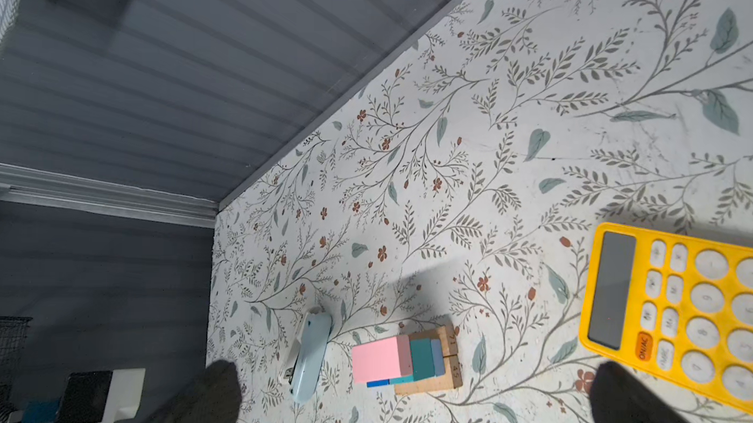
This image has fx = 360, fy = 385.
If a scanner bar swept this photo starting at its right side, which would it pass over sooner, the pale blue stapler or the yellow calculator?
the yellow calculator
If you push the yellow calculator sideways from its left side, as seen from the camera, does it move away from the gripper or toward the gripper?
away from the gripper
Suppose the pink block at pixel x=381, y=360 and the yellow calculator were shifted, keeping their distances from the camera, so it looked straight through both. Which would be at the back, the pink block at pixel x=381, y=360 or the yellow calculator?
the pink block
